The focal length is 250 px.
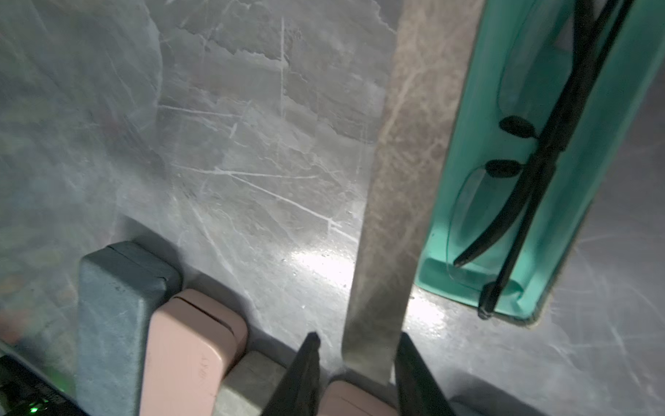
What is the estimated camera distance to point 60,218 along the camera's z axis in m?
0.265

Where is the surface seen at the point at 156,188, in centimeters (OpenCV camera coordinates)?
(-14.4, -1.5, 21.0)

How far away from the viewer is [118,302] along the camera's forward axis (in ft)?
0.648

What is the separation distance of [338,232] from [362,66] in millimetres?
92

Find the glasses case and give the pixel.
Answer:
(413, 151)

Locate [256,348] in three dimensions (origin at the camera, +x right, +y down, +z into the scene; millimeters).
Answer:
(-62, 108, 207)

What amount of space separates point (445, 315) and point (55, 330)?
0.446m

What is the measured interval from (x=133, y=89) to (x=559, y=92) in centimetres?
27.5

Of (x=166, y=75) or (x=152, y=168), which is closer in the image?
(x=166, y=75)

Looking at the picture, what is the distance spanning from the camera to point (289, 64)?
15.0 cm

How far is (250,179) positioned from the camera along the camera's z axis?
0.578 feet

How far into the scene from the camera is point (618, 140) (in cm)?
10.2

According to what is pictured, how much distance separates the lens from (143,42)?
18.6cm

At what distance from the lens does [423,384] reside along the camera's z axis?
0.062 m

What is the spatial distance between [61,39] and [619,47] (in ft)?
1.207

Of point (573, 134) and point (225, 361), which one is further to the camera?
point (225, 361)

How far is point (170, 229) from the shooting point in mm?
214

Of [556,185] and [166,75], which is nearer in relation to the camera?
[556,185]
